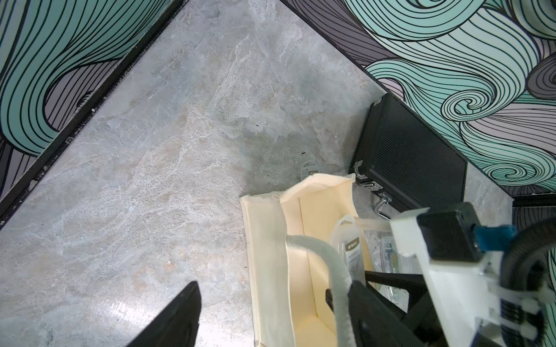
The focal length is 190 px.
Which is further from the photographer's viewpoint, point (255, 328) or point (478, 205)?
point (478, 205)

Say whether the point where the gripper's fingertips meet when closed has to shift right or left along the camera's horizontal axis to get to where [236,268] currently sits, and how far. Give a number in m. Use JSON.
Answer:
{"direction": "left", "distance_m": 0.065}

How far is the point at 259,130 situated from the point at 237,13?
0.842ft

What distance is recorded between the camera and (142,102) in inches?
13.05

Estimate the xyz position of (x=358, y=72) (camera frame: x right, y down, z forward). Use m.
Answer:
(0.227, -0.266, 0.528)

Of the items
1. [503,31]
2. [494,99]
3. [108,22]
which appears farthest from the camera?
[494,99]

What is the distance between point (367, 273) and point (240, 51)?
0.441 m

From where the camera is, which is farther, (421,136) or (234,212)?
(421,136)

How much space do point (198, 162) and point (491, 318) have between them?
365mm

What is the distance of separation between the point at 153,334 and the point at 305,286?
1.106 feet

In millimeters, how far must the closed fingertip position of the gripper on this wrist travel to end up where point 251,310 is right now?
290

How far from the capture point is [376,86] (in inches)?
21.33

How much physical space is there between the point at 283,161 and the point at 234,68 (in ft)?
0.676

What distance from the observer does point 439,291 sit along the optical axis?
0.127 meters

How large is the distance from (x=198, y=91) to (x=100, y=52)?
0.508ft

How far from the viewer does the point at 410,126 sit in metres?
0.465

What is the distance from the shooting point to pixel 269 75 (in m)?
0.428

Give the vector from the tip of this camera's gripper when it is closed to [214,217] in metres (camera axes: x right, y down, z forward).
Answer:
(-0.104, 0.016, 0.242)

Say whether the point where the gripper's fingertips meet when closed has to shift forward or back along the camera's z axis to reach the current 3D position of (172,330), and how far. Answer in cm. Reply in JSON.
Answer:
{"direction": "back", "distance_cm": 2.6}

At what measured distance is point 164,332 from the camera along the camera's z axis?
65mm

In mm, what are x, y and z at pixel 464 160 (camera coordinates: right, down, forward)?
(506, -40, 517)

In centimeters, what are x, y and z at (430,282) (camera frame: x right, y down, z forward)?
(10.6, 6.8, 13.3)

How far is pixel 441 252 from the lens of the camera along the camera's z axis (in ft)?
0.427

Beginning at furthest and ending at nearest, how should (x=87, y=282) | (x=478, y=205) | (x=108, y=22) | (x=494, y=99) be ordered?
(x=478, y=205) → (x=494, y=99) → (x=108, y=22) → (x=87, y=282)

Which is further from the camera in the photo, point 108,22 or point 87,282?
point 108,22

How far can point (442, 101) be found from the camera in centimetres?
55.8

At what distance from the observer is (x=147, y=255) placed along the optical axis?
296 mm
